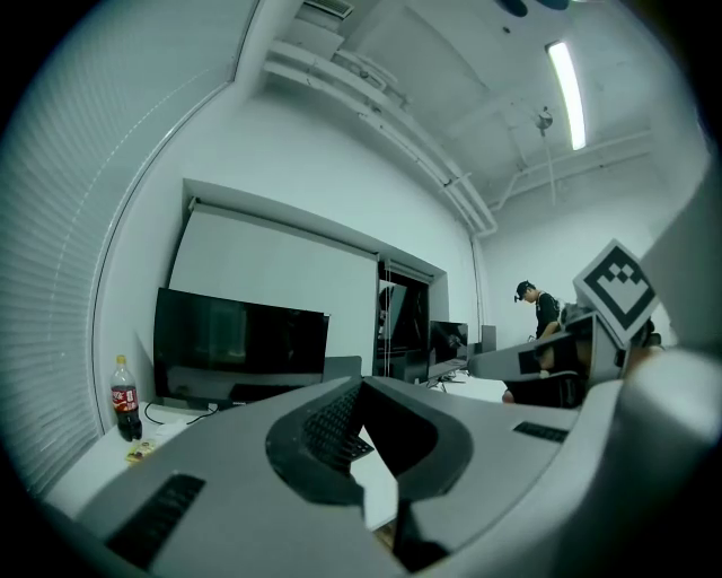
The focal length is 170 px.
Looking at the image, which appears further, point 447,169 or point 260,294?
point 447,169

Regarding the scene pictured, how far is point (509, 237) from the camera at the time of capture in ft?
6.823

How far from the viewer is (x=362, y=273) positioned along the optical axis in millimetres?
1271

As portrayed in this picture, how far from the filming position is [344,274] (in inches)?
46.52

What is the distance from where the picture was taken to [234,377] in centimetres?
47.8

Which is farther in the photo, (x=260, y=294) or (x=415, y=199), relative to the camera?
(x=415, y=199)

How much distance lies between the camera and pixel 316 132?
1.092 metres

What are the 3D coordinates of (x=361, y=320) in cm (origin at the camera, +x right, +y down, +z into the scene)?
(0.6, 22.0, 120.0)

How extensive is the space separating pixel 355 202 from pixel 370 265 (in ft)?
1.607

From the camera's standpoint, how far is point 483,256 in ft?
7.893

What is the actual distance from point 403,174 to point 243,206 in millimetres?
1612

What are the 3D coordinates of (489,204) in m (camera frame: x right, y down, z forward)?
(2.124, -1.398, 2.268)

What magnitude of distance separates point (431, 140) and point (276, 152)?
137.3cm

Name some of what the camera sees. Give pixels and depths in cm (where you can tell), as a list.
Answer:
- person (545,314)
- monitor (239,346): 50.2 cm

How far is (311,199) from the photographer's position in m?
0.965

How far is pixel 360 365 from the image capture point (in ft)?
2.904

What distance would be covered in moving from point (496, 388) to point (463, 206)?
2150 mm

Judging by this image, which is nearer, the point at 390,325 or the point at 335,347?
the point at 335,347
